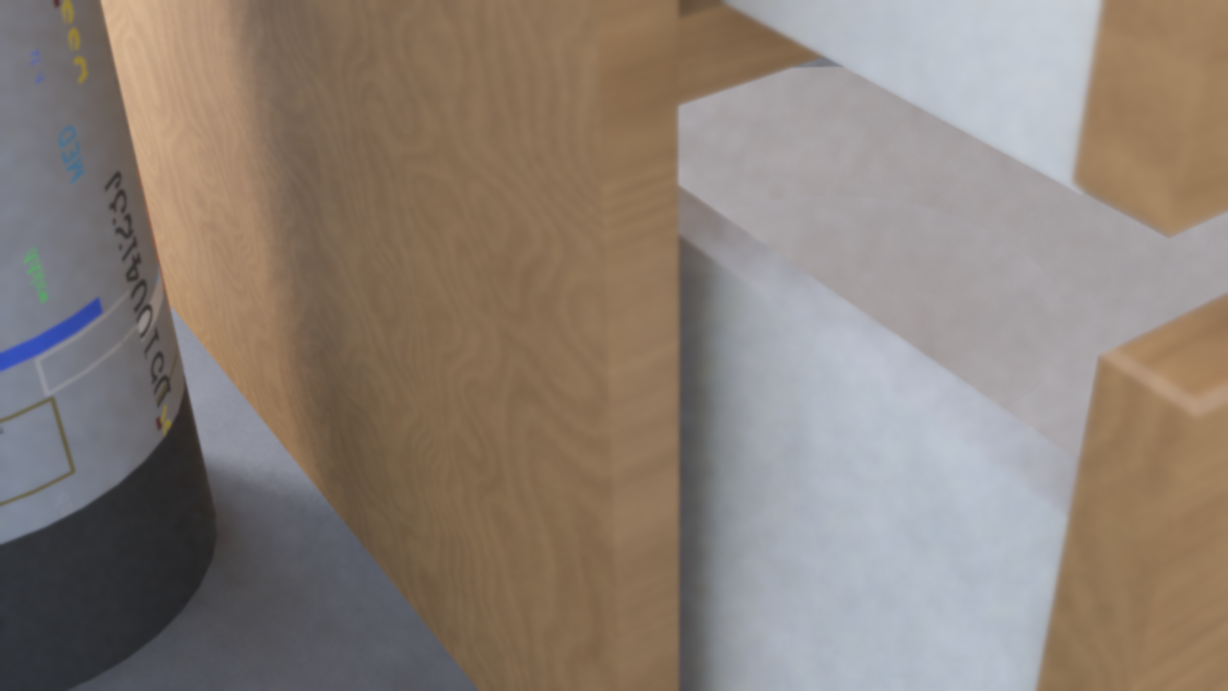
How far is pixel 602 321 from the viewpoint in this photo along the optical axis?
0.206 metres

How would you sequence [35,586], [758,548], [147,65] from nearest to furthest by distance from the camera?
[758,548], [35,586], [147,65]

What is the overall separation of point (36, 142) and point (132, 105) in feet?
0.411

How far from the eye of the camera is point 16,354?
0.268 metres

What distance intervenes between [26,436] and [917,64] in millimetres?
180

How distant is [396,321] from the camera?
0.273 meters

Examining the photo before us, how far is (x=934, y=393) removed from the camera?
18.9cm

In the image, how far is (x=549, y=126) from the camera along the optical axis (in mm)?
200

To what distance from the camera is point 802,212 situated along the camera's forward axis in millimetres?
413

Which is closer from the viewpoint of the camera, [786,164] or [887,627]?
[887,627]

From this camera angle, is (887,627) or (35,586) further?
(35,586)

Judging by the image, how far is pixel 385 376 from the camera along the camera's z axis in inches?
11.36

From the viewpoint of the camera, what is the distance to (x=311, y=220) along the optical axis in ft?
0.963

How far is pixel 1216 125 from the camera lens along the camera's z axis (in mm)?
137

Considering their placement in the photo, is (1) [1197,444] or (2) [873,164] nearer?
(1) [1197,444]

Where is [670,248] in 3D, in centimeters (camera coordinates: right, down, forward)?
(0.7, -1.3, 20.5)

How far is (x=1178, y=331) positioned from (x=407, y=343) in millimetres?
147

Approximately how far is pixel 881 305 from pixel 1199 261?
73 millimetres

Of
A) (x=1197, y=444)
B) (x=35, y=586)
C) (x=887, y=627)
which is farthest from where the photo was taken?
(x=35, y=586)

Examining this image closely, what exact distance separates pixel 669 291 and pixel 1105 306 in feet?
0.631

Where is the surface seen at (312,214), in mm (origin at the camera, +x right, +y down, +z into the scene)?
(-56, -24, 292)

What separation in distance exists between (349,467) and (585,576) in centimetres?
10.2

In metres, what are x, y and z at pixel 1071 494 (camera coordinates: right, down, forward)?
(0.050, 0.016, 0.173)
